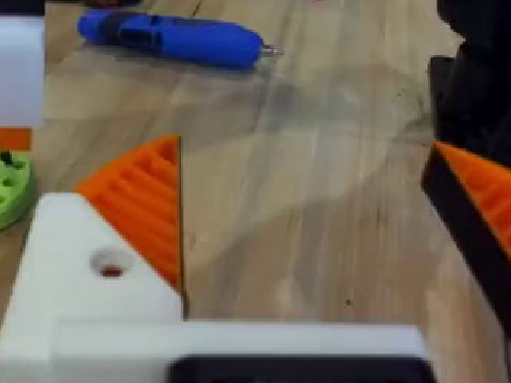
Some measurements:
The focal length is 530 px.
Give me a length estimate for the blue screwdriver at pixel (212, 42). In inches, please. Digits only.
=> 9
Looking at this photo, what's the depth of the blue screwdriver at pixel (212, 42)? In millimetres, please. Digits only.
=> 537
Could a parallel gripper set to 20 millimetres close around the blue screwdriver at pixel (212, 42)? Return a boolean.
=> False
